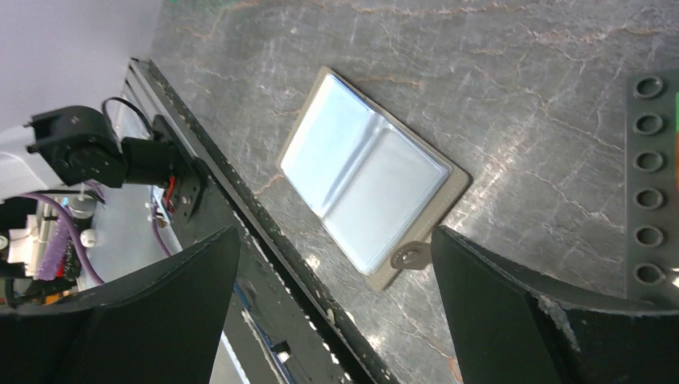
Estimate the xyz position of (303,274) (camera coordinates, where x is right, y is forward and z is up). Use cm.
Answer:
(-3.2, 31.5, -7.3)

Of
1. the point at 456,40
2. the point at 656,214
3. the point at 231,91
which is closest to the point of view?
the point at 656,214

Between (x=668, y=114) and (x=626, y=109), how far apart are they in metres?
0.018

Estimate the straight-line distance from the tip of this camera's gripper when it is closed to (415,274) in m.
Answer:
0.105

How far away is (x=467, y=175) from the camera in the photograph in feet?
0.683

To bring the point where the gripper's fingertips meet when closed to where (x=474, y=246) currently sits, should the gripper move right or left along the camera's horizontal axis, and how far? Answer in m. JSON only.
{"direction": "right", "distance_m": 0.046}

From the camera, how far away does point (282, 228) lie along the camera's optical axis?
329 millimetres

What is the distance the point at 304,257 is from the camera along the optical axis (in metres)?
0.307

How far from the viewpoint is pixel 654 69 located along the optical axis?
155mm

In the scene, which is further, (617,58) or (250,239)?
(250,239)

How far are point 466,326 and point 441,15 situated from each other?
0.200 m

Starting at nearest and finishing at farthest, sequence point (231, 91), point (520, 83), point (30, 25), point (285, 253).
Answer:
point (520, 83)
point (285, 253)
point (231, 91)
point (30, 25)

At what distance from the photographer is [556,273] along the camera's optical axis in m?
0.177

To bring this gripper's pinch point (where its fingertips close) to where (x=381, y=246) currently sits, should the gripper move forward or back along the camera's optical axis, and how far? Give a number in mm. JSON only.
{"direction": "forward", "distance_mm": 92}

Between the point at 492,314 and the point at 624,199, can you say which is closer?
the point at 492,314

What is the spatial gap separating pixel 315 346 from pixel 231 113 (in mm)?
268

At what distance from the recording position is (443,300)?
13.3 cm

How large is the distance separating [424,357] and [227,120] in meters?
0.325

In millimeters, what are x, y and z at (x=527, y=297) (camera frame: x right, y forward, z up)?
(41, 75, -23)

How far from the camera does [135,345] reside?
0.239 ft

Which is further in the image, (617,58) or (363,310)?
(363,310)

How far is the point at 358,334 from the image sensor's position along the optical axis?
273mm

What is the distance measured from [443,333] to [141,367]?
185mm

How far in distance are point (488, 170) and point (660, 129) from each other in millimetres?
76

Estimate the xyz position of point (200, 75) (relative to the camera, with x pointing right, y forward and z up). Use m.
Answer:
(-0.183, 0.459, 0.157)

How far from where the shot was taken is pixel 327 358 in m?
0.282

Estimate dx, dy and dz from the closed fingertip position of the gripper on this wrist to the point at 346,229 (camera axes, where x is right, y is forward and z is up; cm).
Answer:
(0.8, 11.3, -1.0)
